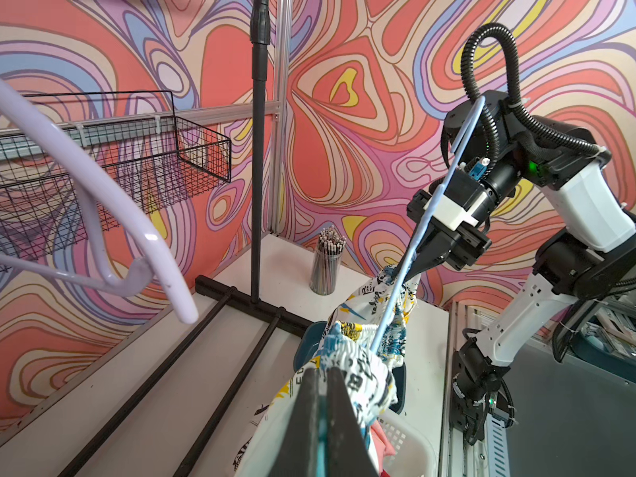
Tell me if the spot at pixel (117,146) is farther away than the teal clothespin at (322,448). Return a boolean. True
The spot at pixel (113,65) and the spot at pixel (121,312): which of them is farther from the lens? The spot at pixel (121,312)
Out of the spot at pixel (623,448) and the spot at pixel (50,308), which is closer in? The spot at pixel (50,308)
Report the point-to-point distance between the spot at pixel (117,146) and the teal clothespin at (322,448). 62.0 cm
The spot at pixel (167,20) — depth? 51.8 cm
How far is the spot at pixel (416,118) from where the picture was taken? 72.1 cm
